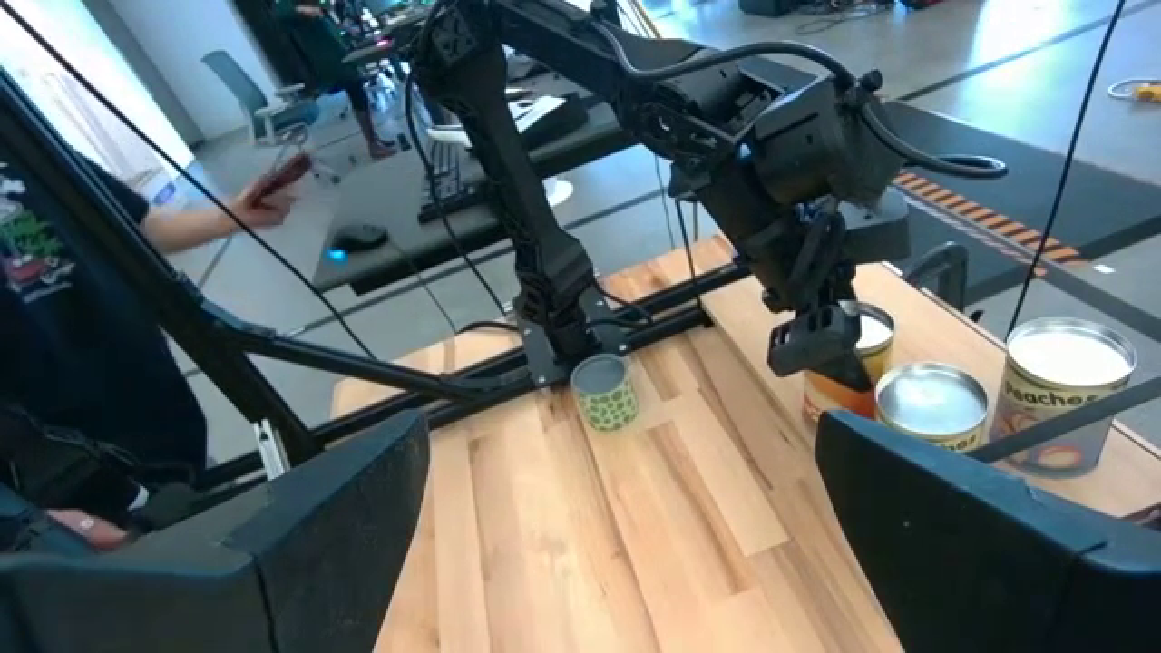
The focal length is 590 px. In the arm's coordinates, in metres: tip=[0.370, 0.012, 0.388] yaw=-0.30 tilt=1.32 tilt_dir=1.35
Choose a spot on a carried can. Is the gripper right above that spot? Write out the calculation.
Carried can: pixel (828, 396)
Spot straight below the gripper: below the picture
Error right in the picture ≈ 0.118 m
Error up in the picture ≈ 0.290 m
Picture right, in the arm's axes = (cos(yaw), sin(yaw)) = (cos(-0.30), sin(-0.30)) = (0.955, -0.296)
Picture up, in the arm's axes = (-sin(yaw), cos(yaw)) = (0.296, 0.955)
Move = error right * picture right + error up * picture up = 0.118 * (0.955, -0.296) + 0.290 * (0.296, 0.955) = (0.199, 0.242) m
New position = tip + move = (0.370, 0.012) + (0.199, 0.242) = (0.569, 0.254) m
Length of the move = sqrt(0.199^2 + 0.242^2) = 0.313 m
Lined up (within 0.02 m)? 0.313 >= 0.02, so no
